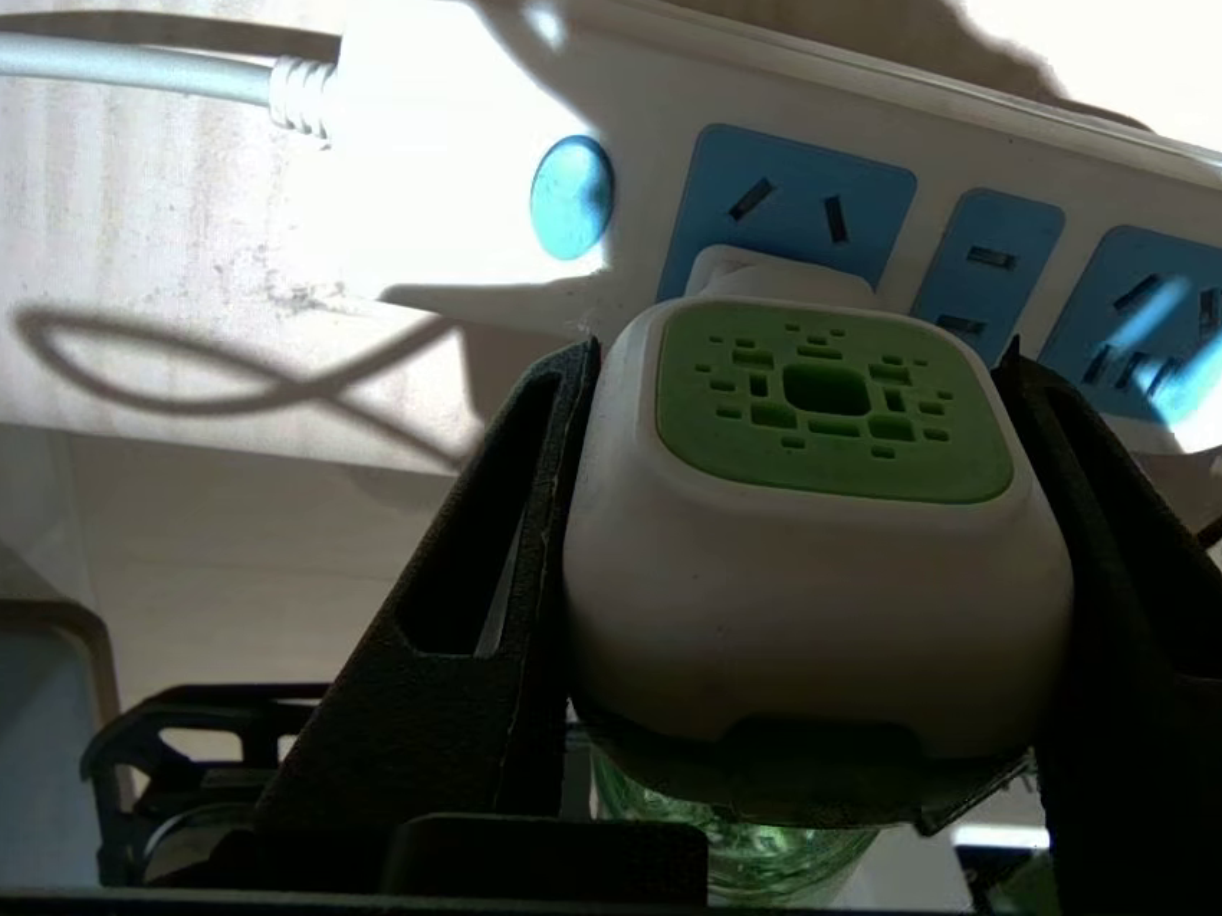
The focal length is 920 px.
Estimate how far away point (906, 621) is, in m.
0.07
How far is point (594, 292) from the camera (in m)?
0.14
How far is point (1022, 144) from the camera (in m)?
0.13
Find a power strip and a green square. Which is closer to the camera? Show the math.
Power strip: at (590, 130), depth ≈ 12.6 cm
Green square: at (812, 400), depth ≈ 9.0 cm
Comparison: 9.0 < 12.6
Answer: green square
